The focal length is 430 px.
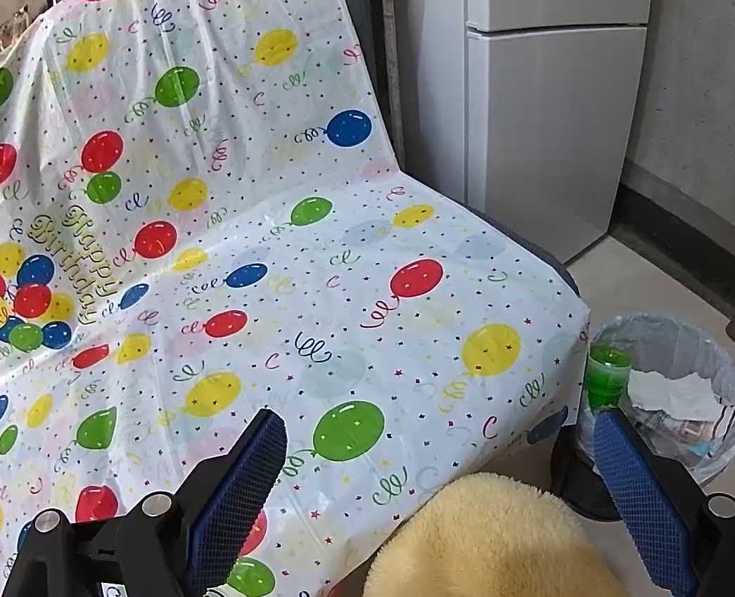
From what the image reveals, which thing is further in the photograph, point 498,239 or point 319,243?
point 319,243

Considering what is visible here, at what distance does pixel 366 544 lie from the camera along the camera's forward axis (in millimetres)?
252

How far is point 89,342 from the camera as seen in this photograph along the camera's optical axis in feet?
1.383

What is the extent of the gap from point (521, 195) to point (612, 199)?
41.0 cm

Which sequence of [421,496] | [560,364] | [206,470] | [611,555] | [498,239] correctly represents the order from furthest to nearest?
[611,555] > [498,239] > [560,364] > [421,496] > [206,470]

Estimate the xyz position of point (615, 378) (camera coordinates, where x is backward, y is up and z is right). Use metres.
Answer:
(-0.493, -0.107, 0.320)

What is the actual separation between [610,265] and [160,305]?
1017 mm

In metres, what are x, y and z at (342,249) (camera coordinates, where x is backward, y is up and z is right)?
(-0.441, 0.049, -0.026)

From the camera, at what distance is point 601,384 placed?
0.501m

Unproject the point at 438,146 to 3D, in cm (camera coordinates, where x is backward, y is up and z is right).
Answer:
(-72.2, 26.8, 11.9)

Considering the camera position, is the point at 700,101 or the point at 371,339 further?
the point at 700,101

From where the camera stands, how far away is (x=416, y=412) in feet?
0.956

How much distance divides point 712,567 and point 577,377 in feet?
1.068

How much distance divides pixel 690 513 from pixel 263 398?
29.8 centimetres

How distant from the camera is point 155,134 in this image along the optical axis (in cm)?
40.6

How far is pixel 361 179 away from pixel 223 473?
1.590 feet

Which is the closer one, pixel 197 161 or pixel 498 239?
pixel 498 239

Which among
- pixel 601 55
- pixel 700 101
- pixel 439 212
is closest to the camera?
pixel 439 212

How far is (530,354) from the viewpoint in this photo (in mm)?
307

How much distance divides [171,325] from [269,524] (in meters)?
0.223

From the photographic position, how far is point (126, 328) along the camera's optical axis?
397 mm

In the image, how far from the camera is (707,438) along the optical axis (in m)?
0.403

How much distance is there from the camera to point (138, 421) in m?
0.305
